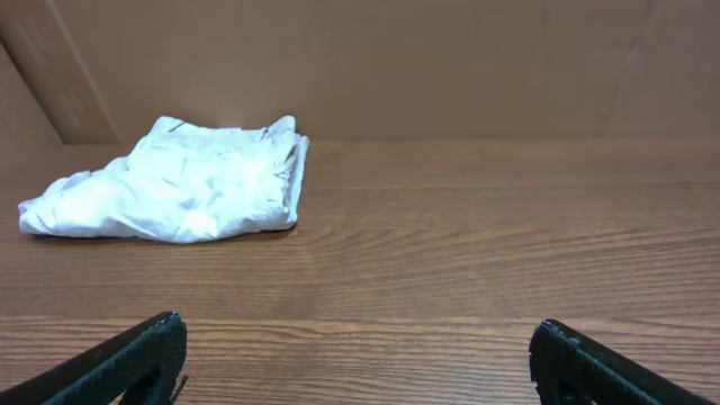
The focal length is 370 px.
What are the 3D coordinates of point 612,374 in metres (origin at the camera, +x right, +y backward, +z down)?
(0.046, -0.066, 0.031)

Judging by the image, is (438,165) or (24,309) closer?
(24,309)

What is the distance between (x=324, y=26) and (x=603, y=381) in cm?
53.0

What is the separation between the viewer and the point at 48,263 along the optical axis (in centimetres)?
36.1

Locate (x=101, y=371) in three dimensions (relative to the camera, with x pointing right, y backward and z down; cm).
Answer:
(-4.7, -6.5, 3.0)

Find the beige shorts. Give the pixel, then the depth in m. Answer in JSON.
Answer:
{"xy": [180, 185], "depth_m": 0.417}

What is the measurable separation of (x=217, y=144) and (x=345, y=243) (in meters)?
0.28

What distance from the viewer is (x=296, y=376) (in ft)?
0.83

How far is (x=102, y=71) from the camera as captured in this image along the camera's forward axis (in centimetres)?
55.2

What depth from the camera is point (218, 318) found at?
0.30 m

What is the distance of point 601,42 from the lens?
1.670ft

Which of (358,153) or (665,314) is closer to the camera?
(665,314)

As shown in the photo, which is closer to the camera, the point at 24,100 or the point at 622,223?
the point at 622,223

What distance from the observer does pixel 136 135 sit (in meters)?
0.61

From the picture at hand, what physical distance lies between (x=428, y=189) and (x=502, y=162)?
13.7 centimetres

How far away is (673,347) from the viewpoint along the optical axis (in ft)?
0.86

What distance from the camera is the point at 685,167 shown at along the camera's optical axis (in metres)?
0.49

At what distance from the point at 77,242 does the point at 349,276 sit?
301mm
